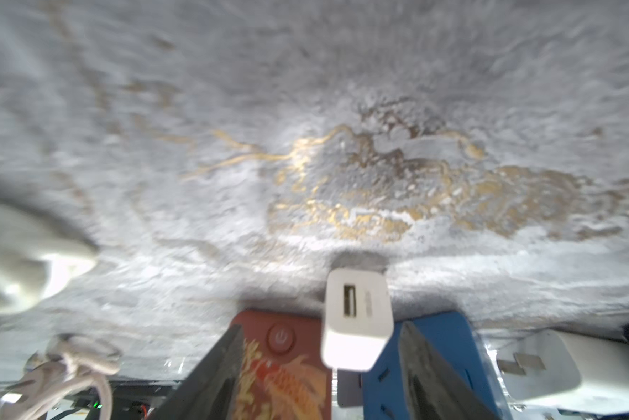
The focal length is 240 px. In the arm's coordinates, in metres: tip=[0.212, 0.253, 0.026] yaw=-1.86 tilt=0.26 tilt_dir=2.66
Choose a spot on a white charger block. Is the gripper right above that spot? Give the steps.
White charger block: at (359, 316)
Spot straight below the gripper: (326, 339)
Error right in the image ~ 0.012 m
Error up in the image ~ 0.011 m
Image right, in the arm's axes = (cos(yaw), sin(yaw)) = (cos(-1.86), sin(-1.86)) = (-0.285, -0.958)
Image up, in the arm's axes = (-sin(yaw), cos(yaw)) = (0.958, -0.285)
Move = error right * image right + error up * image up = 0.012 * (-0.285, -0.958) + 0.011 * (0.958, -0.285) = (0.007, -0.015) m
New position = tip + move = (0.212, 0.253) + (0.007, -0.015) = (0.219, 0.238) m
Distance to move = sqrt(0.007**2 + (-0.015)**2) = 0.017 m
Lined up (within 0.02 m)? 0.017 < 0.02, so yes
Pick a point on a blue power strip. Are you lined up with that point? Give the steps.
Blue power strip: at (446, 329)
Spot straight below the gripper: (326, 339)
Error right in the image ~ 0.059 m
Error up in the image ~ -0.019 m (measured in the arm's xy plane; from this camera angle, the point appears above the landing spot)
Image right, in the arm's axes = (cos(yaw), sin(yaw)) = (cos(-1.86), sin(-1.86)) = (-0.285, -0.958)
Image up, in the arm's axes = (-sin(yaw), cos(yaw)) = (0.958, -0.285)
Move = error right * image right + error up * image up = 0.059 * (-0.285, -0.958) + (-0.019) * (0.958, -0.285) = (-0.035, -0.051) m
New position = tip + move = (0.212, 0.253) + (-0.035, -0.051) = (0.177, 0.202) m
Distance to move = sqrt((-0.035)**2 + (-0.051)**2) = 0.062 m
Lined up (within 0.02 m)? 0.062 >= 0.02, so no
